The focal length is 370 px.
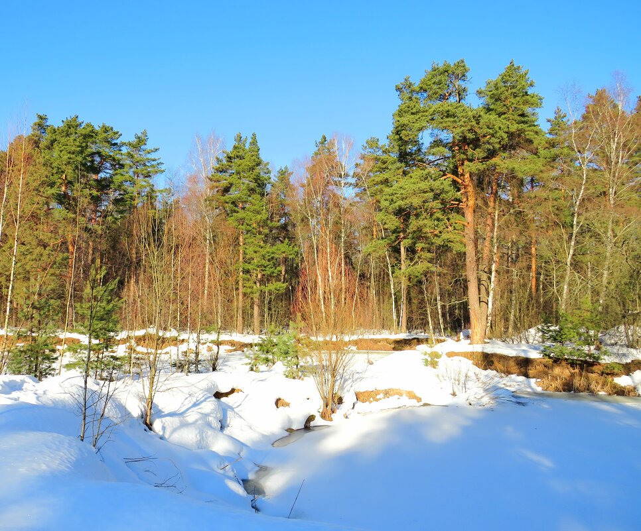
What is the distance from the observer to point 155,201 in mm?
8172

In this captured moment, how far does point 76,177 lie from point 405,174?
1817 centimetres

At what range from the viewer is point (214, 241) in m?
23.0

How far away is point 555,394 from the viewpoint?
10.3 metres

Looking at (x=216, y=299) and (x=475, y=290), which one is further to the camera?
(x=216, y=299)

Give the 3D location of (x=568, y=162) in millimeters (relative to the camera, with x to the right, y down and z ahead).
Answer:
(12574, -5252, 18938)

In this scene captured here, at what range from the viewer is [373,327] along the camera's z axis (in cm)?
1970

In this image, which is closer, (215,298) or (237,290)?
(215,298)

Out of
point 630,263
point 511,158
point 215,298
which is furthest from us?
point 215,298

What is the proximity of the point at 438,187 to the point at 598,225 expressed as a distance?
19.4 ft

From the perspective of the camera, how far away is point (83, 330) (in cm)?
812

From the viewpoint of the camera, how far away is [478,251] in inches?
714

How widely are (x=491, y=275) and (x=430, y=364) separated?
773 centimetres

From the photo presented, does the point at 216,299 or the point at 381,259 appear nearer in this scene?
the point at 216,299

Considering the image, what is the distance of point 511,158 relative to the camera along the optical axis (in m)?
15.1

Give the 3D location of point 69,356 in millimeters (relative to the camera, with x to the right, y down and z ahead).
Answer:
(-8752, 3191, 13008)

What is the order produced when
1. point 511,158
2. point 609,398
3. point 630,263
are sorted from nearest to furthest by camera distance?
point 609,398
point 630,263
point 511,158

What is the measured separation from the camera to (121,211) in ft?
78.3

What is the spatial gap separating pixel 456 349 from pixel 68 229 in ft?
63.1

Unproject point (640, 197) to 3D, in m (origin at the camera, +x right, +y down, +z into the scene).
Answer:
(13.72, -2.94, 16.03)

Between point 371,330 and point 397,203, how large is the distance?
8.59 meters

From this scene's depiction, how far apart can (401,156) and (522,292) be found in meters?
10.7

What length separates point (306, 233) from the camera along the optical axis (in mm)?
26062
